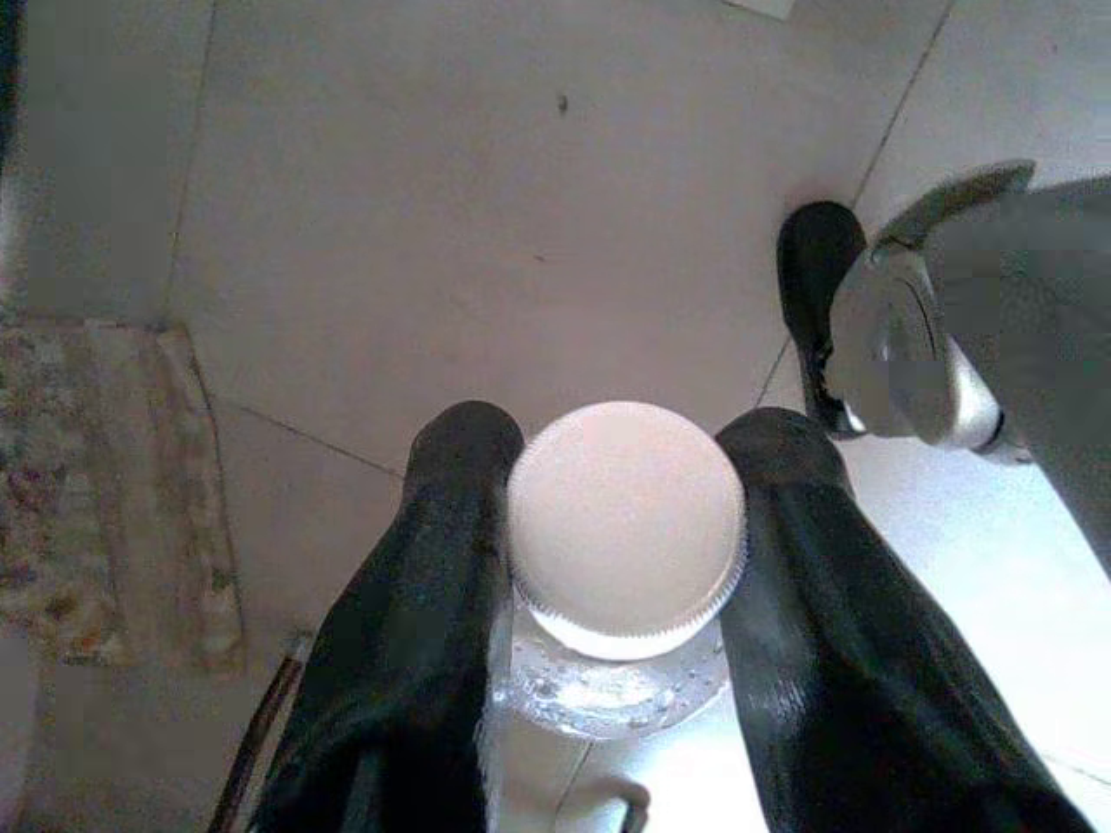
How wide is the white cap, so I know how far to open the claw?
~26 mm
Tell me how far into the scene the white cap sits, measured from the camera.
~79 mm
